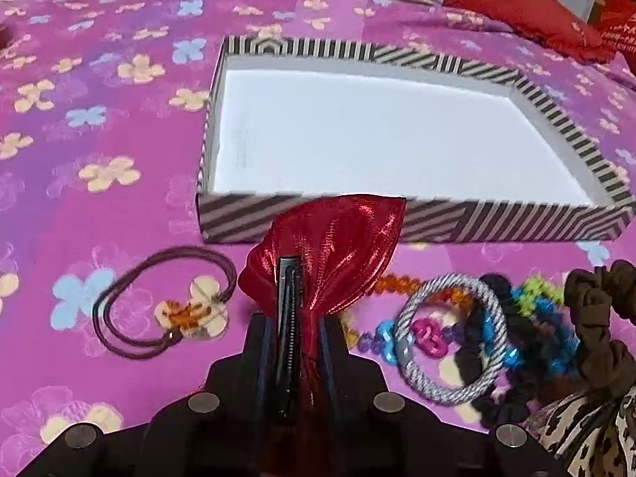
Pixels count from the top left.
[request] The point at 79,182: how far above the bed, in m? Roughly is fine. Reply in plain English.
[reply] It's 0.00 meters up.
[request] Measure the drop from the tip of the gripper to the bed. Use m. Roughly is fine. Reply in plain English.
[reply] I'd estimate 0.05 meters.
